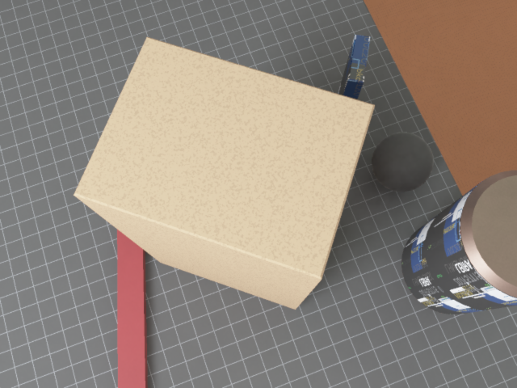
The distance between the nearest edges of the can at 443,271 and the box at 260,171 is 60 millimeters.
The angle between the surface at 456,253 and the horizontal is 90 deg.
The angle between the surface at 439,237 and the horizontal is 90 deg.
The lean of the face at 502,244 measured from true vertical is 90 deg.
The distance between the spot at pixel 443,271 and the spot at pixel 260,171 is 142 millimeters.
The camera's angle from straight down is 17 deg.
